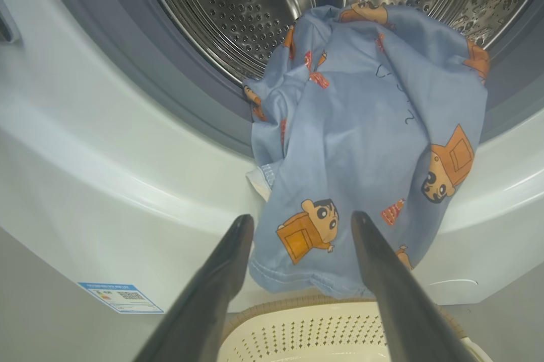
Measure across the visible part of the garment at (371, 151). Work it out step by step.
Physical size ≈ 15.4 cm
Edge pixels: (252, 141), (472, 160)
Size in pixels = √((472 - 252)² + (160 - 141)²) = 221 px
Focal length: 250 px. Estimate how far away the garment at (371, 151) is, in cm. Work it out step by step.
Distance = focal length × physical size / size in pixels = 250 × 15.4 / 221 = 17.4 cm
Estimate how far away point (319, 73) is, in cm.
17.5
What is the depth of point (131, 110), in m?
0.15
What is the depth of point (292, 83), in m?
0.17
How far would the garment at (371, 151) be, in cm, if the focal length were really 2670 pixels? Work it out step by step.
Distance = focal length × physical size / size in pixels = 2670 × 15.4 / 221 = 186.1 cm
